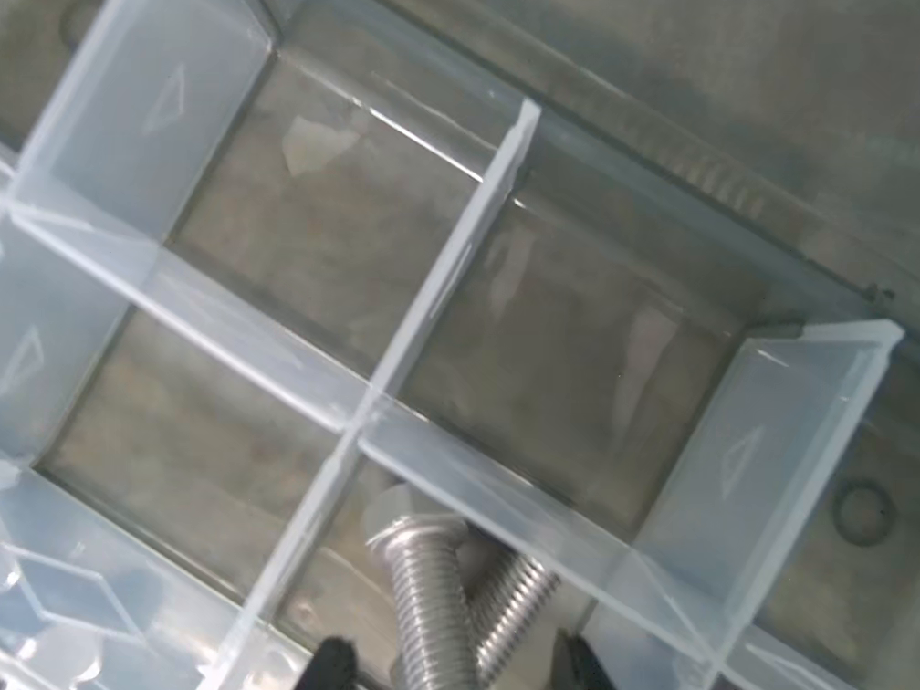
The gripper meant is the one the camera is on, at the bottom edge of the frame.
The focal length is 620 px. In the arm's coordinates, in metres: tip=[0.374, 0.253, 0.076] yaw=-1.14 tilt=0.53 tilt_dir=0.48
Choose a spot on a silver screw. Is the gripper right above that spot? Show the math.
Silver screw: pixel (426, 607)
Going straight down, the gripper lands at: (441, 609)
Offset right in the image ≈ -0.003 m
Offset up in the image ≈ 0.000 m
Image right, in the arm's axes = (cos(yaw), sin(yaw)) = (cos(-1.14), sin(-1.14)) = (0.418, -0.909)
Image up, in the arm's axes = (-sin(yaw), cos(yaw)) = (0.909, 0.418)
Move = offset right · image right + offset up · image up = -0.003 · (0.418, -0.909) + 0.000 · (0.909, 0.418) = (-0.001, 0.003) m
Goal = tip + move = (0.374, 0.253) + (-0.001, 0.003) = (0.373, 0.256) m
Length of the move = √((-0.001)² + 0.003²) = 0.003 m
Lined up (within 0.02 m)? 0.003 < 0.02, so yes
